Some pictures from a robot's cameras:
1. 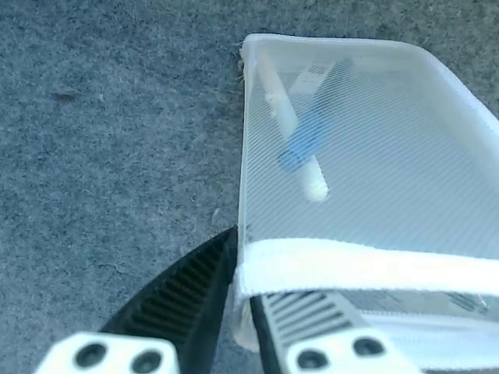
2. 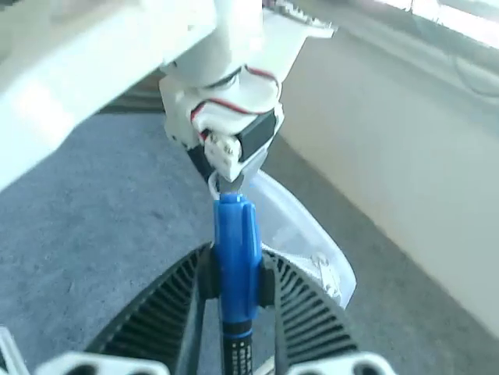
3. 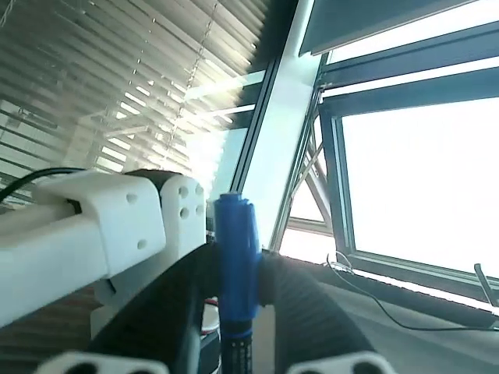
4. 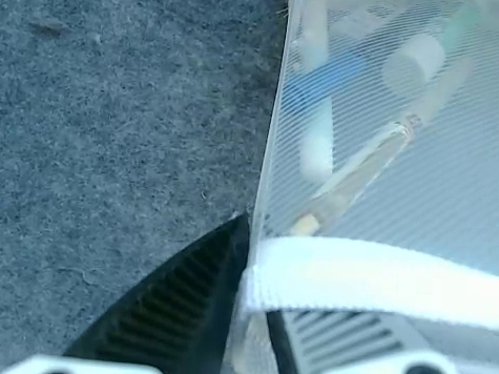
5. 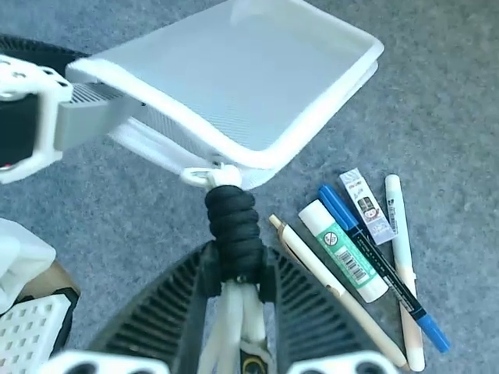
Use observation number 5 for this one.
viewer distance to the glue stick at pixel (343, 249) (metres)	0.25
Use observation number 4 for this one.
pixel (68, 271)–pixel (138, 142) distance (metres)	0.08
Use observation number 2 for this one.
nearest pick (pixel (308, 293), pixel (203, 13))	pixel (308, 293)
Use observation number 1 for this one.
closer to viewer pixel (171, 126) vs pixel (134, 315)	pixel (134, 315)
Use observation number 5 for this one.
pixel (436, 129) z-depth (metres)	0.30
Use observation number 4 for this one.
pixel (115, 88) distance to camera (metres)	0.26
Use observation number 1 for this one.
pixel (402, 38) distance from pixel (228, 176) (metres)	0.16
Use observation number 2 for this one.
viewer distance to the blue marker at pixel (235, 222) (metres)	0.12
